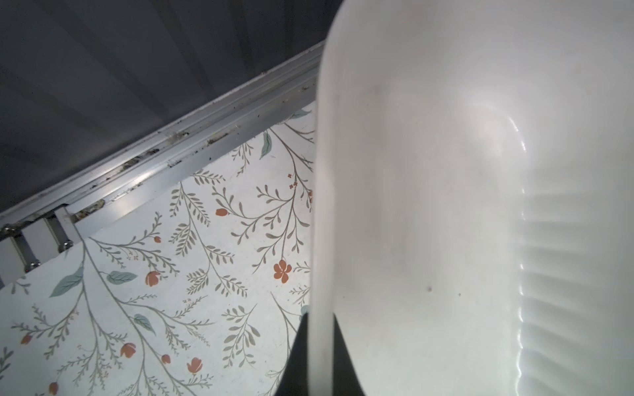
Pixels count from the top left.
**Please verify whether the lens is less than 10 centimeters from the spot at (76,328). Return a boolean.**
False

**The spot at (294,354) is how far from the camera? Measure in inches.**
2.8 inches.

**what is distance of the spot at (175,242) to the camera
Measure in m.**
It's 0.210 meters away.

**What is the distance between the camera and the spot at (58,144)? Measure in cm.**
Depth: 21.2 centimeters.

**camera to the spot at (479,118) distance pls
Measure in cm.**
About 11.3 centimeters from the camera.

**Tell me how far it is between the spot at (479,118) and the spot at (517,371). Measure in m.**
Looks like 0.139 meters.

